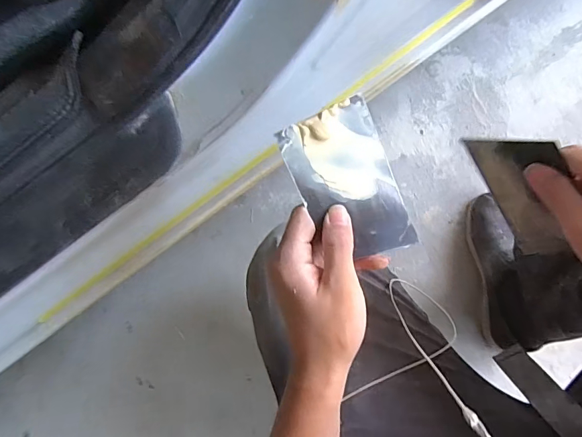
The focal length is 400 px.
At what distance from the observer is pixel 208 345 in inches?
27.43

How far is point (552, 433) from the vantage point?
34.7 centimetres

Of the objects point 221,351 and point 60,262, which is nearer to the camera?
point 60,262

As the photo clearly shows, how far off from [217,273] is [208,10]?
1.520ft

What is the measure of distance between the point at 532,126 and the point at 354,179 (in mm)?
563

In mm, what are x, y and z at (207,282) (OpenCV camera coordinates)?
(-149, 114, 706)

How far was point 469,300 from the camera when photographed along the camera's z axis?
68.8 cm

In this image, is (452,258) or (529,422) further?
(452,258)

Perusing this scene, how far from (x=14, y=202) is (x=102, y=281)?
0.406 feet

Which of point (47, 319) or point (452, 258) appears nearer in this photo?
point (47, 319)

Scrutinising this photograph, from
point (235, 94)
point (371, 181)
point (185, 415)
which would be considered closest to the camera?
point (371, 181)

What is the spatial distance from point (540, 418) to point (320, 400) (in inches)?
8.94

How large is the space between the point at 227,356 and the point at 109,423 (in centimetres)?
24.4

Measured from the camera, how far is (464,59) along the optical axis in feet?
2.37

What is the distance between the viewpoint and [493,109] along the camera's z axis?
0.71 meters

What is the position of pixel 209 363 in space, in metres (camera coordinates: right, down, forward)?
(-0.143, 0.255, 0.695)

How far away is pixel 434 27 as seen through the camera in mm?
458

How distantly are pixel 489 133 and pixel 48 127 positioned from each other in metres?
0.68

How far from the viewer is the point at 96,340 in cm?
70.4

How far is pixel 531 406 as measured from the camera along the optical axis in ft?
1.22

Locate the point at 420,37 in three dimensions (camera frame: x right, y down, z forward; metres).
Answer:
(0.150, -0.210, 0.458)

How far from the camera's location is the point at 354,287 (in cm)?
28.0

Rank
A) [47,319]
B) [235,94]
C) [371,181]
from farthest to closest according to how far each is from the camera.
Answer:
[47,319]
[235,94]
[371,181]
